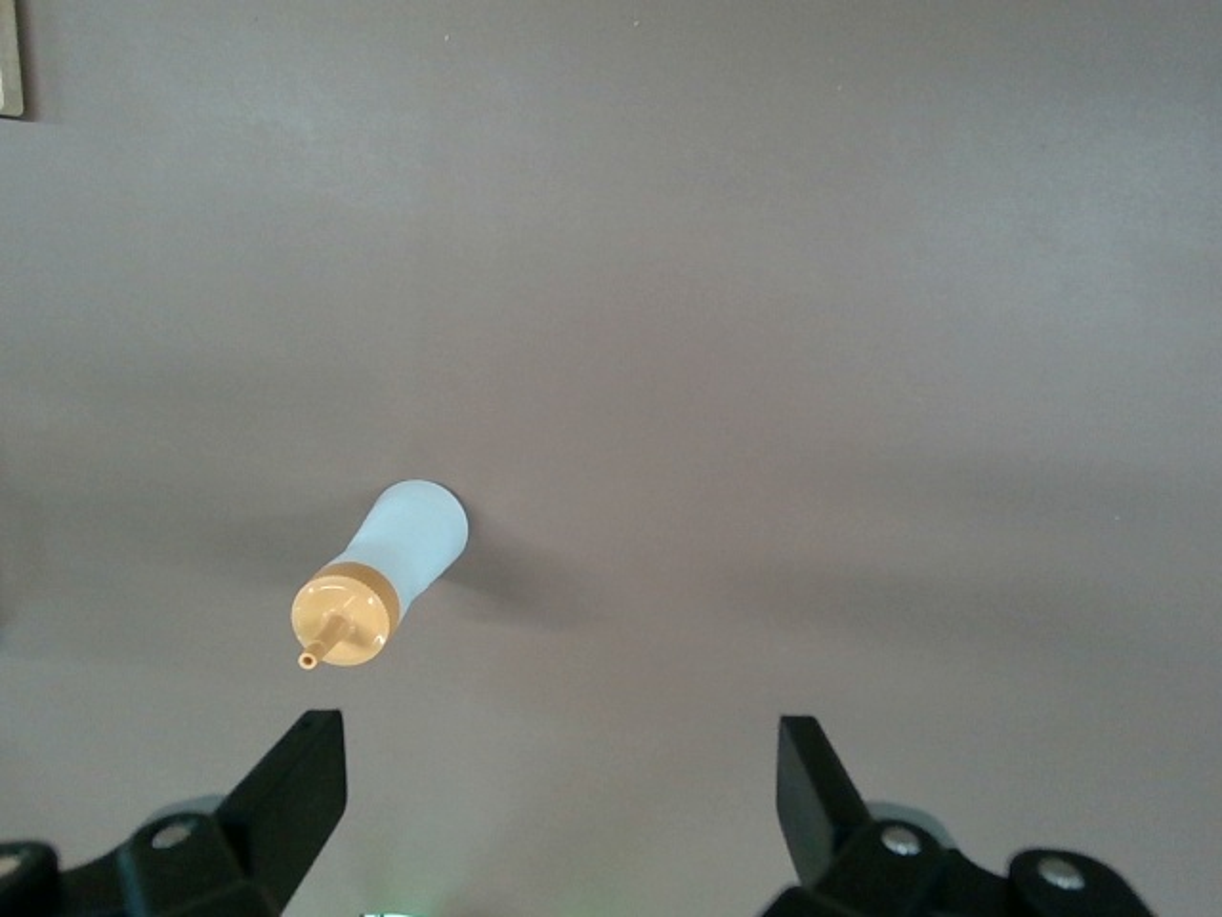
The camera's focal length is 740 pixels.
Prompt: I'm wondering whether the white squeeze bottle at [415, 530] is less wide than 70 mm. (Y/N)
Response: Y

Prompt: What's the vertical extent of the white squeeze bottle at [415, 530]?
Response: It's 175 mm tall.

